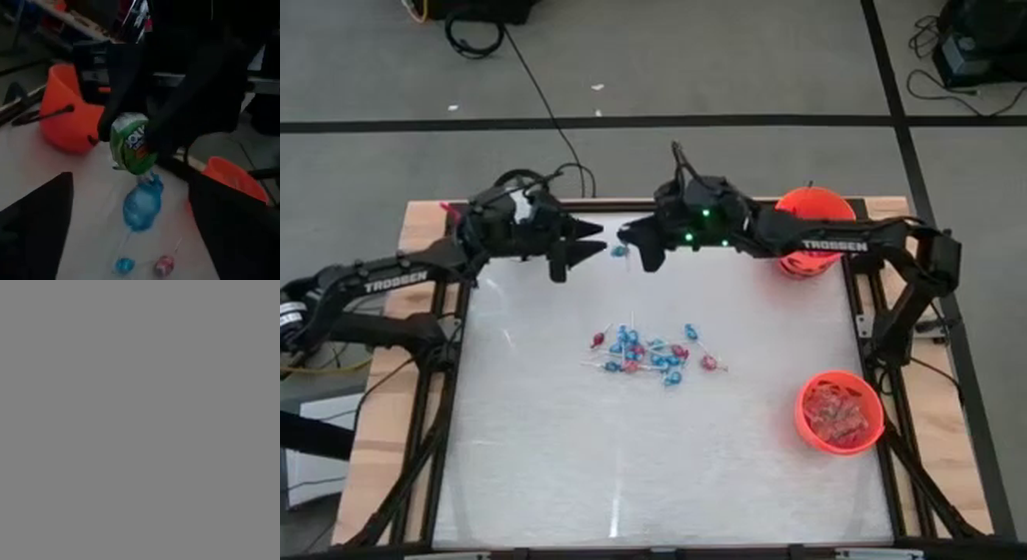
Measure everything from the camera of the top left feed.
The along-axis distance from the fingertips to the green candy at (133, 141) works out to 27 millimetres.
